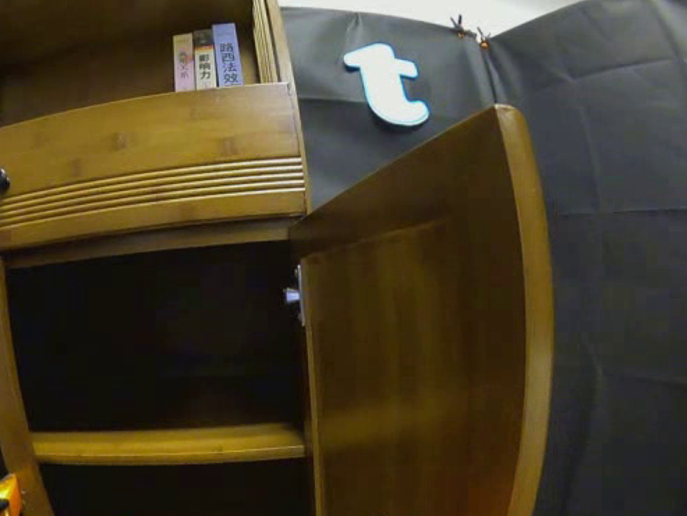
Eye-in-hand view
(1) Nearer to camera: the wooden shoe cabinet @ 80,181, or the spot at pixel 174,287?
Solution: the wooden shoe cabinet @ 80,181
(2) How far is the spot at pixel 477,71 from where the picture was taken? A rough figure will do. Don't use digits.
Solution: one hundred twenty centimetres
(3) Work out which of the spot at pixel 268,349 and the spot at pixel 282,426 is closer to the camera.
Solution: the spot at pixel 282,426
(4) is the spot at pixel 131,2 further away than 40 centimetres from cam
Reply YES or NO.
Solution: YES
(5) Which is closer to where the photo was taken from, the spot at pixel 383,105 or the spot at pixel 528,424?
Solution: the spot at pixel 528,424
